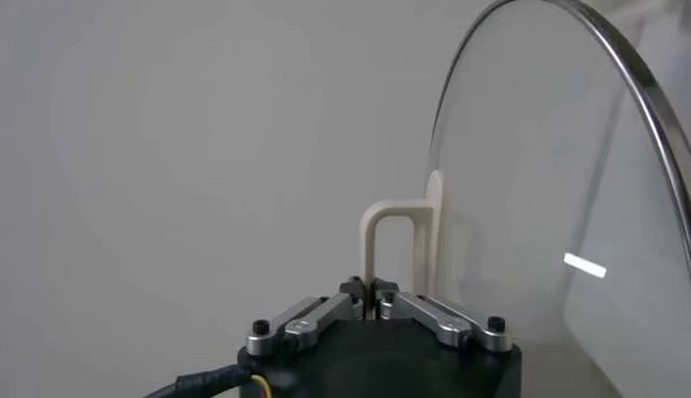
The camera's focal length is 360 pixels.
Looking at this photo, what's the depth of the surface at (354, 52) in mm? -> 533
400 mm — is the surface at (11, 247) closer than that to the camera? -> no
In this picture, how far from the camera is the surface at (154, 91) in mm? -> 571
What distance separates the surface at (152, 257) from the camera in mm? -> 640
If I drew a straight line from the surface at (354, 52) to the surface at (152, 257), how long would it be in mm? -> 500
Give me the depth of the surface at (175, 180). Give it in mm. -> 603
Does the surface at (52, 305) sit beyond the 400 mm mark from the camera? -> yes
need distance the surface at (154, 91) to the surface at (11, 247)
Give it in mm. -> 408
